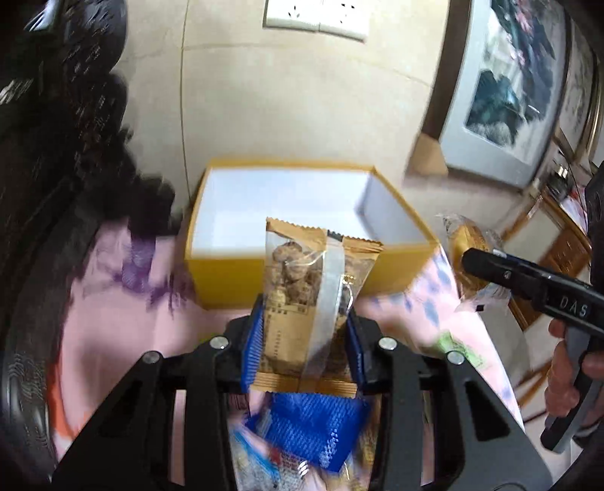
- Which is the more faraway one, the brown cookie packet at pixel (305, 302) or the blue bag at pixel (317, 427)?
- the blue bag
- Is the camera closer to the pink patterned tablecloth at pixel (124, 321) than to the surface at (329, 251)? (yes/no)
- no
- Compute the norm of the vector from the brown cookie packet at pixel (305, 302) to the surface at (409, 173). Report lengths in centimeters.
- about 50.8 cm
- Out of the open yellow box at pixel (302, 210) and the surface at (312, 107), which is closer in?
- the surface at (312, 107)
